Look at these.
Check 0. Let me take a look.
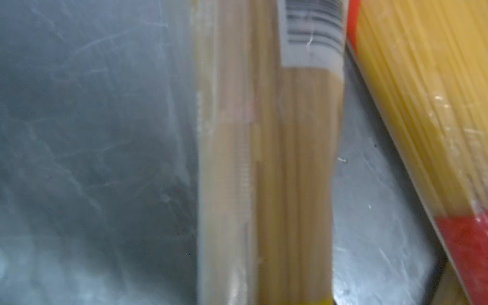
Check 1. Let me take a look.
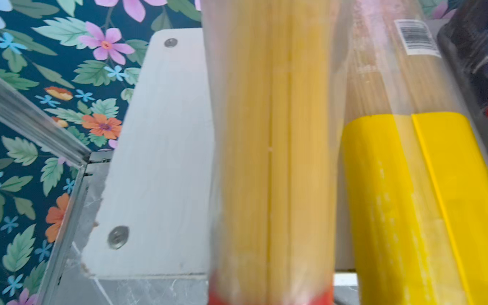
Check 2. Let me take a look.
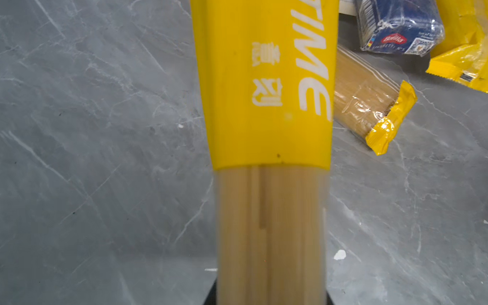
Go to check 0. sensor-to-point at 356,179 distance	12 cm.
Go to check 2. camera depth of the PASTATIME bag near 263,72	8 cm.
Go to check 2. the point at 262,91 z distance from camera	7 cm.
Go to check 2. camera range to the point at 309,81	8 cm.
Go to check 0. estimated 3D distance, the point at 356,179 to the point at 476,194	5 cm.
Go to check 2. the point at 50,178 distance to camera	26 cm.
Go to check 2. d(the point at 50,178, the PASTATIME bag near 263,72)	28 cm.
